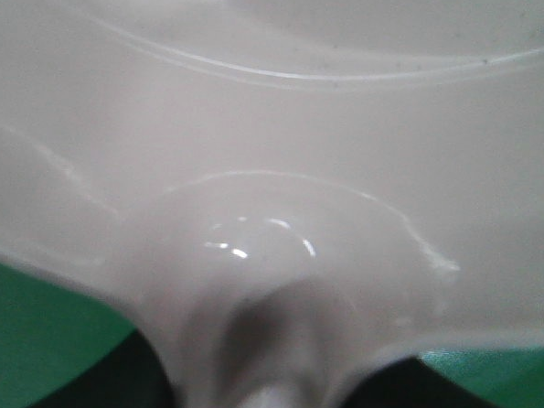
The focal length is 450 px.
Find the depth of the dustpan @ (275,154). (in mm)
approx. 118 mm
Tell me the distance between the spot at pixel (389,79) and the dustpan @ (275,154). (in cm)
approx. 4 cm
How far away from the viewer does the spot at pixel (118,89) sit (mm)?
approx. 116 mm
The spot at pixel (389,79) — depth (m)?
approx. 0.12 m
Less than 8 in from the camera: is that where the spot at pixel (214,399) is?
yes
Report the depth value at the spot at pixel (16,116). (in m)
approx. 0.11 m
